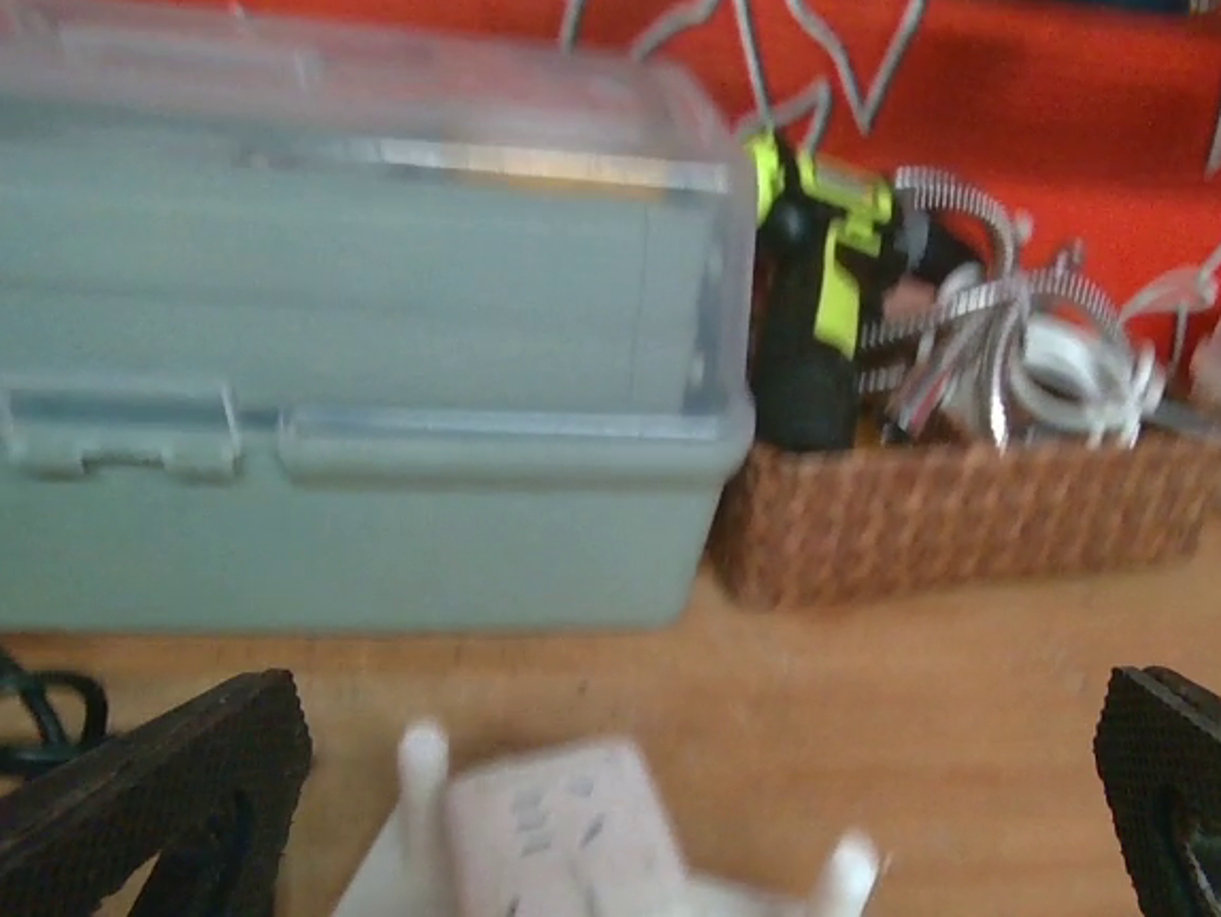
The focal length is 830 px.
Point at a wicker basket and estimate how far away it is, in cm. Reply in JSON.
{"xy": [956, 513], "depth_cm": 38.2}
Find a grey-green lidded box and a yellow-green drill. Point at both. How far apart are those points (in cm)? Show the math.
Grey-green lidded box: pixel (362, 386), depth ≈ 28.6 cm
Yellow-green drill: pixel (817, 303), depth ≈ 39.4 cm
Difference across the image ≈ 17.9 cm
Depth difference = 39.4 - 28.6 = 10.8 cm
Straight-line distance = sqrt(difference across the image^2 + depth difference^2) = sqrt(17.9^2 + 10.8^2) = 20.9 cm
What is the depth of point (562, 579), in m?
0.339
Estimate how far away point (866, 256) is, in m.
0.445
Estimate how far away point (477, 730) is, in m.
0.319
